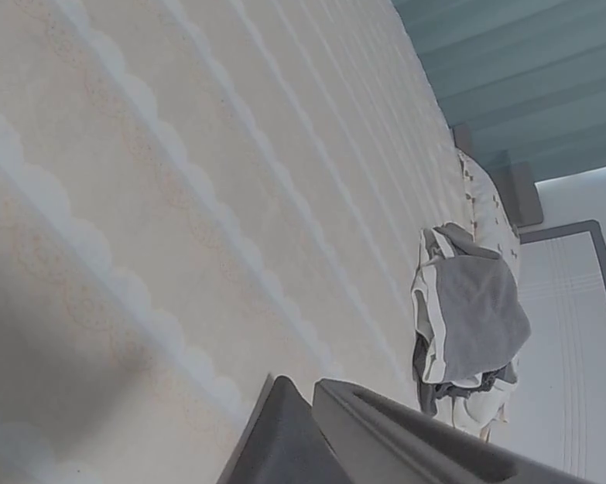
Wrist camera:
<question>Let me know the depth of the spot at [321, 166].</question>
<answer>approximately 359 mm</answer>
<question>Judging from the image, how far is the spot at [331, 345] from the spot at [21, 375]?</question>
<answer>approximately 249 mm</answer>
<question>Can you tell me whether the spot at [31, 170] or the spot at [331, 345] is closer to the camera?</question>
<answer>the spot at [31, 170]</answer>
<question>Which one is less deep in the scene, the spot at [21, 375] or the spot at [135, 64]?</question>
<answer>the spot at [21, 375]</answer>
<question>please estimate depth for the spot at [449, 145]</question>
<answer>approximately 1246 mm</answer>
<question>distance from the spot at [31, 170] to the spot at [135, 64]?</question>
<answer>approximately 88 mm</answer>
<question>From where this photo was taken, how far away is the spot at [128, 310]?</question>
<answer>approximately 159 mm</answer>
